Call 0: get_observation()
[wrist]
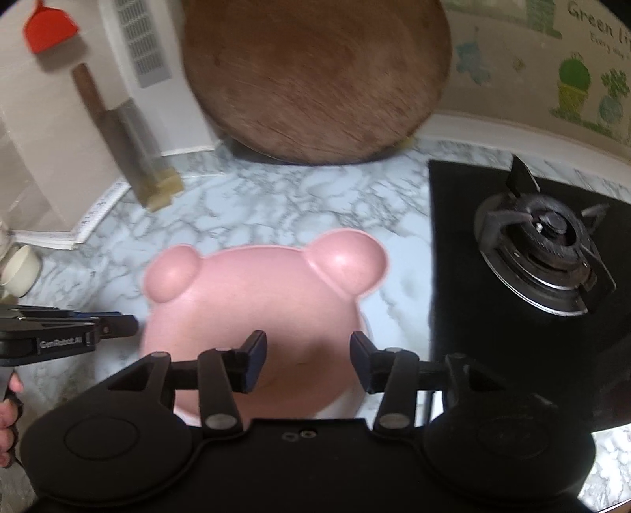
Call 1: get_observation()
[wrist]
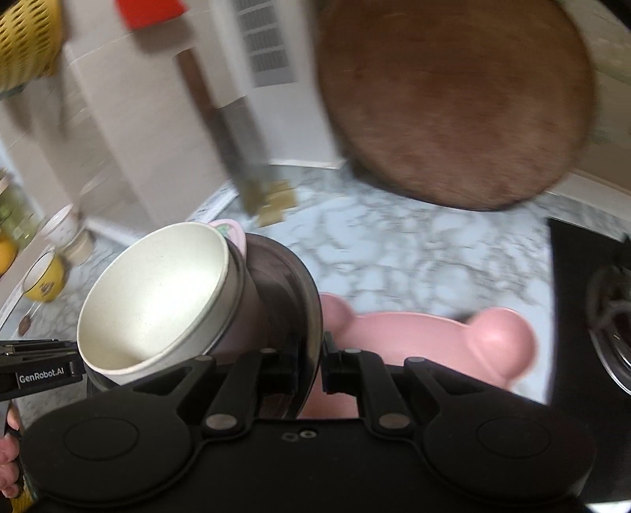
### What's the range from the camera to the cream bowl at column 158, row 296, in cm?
17.2 centimeters or so.

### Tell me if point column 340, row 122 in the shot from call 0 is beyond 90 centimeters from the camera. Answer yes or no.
No

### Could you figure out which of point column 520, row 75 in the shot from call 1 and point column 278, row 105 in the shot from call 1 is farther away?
Point column 278, row 105 in the shot from call 1 is further away.

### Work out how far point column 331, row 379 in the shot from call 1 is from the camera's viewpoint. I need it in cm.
Its depth is about 9.6 centimeters.

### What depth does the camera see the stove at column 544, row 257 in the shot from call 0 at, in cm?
Somewhere near 23.8 centimeters.

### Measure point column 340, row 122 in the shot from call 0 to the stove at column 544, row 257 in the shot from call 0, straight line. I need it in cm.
Best guess: 31.9 centimeters.

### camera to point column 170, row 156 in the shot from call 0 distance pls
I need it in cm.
About 48.5 centimeters from the camera.

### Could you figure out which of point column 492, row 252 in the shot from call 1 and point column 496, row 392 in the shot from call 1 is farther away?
Point column 492, row 252 in the shot from call 1, I'd say.

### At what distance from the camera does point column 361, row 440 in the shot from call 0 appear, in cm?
Around 5.2 centimeters.

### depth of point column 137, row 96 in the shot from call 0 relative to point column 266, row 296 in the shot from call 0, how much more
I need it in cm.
Point column 137, row 96 in the shot from call 0 is 13.0 centimeters farther back.

